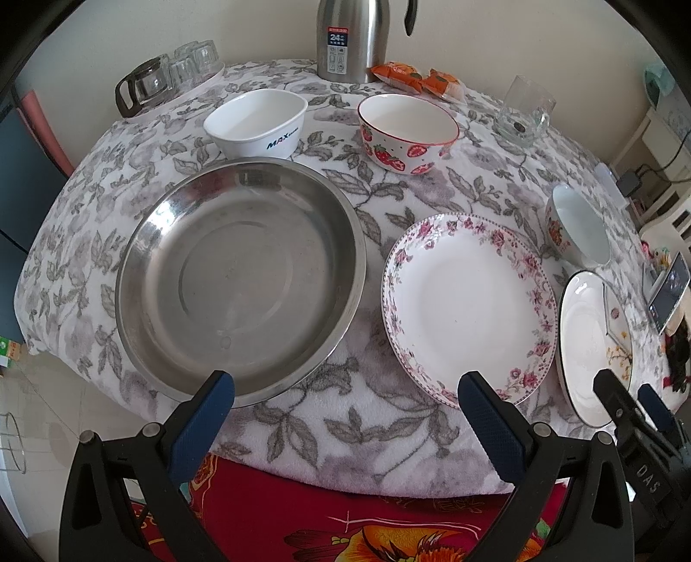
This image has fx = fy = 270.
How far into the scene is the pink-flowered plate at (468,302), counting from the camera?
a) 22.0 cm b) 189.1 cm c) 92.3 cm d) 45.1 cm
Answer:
a
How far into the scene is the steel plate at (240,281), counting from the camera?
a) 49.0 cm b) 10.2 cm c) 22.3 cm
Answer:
c
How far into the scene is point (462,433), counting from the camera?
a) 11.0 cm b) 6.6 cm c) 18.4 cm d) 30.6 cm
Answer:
c
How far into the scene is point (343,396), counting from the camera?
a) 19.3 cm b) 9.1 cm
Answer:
a
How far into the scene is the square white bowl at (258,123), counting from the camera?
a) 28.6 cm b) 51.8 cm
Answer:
a
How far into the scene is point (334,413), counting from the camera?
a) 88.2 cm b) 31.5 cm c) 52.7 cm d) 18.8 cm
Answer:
d
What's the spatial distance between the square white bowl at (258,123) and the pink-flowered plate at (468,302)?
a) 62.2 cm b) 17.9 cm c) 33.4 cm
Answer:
c
